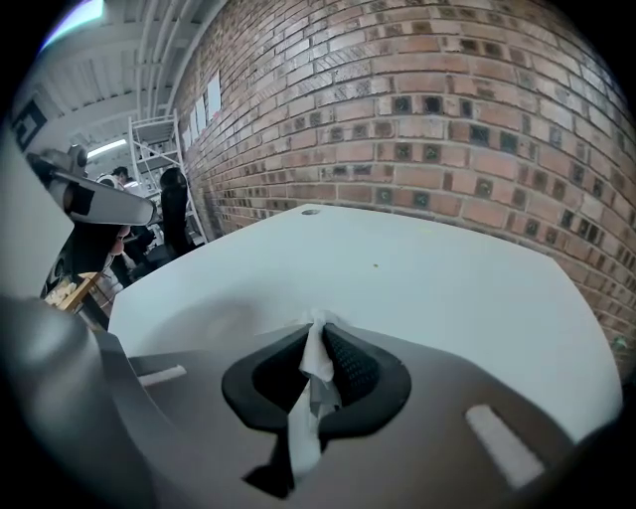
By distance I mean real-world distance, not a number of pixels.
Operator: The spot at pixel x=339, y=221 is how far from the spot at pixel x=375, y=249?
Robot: approximately 148 mm
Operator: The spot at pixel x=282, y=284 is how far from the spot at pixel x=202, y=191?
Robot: approximately 1755 mm
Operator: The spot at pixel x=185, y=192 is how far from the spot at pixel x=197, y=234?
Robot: approximately 1403 mm
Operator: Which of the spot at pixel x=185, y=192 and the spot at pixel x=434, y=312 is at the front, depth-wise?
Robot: the spot at pixel x=434, y=312
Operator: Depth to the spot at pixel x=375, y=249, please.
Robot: approximately 233 mm
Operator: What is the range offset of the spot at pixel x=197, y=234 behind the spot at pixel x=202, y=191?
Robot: approximately 884 mm
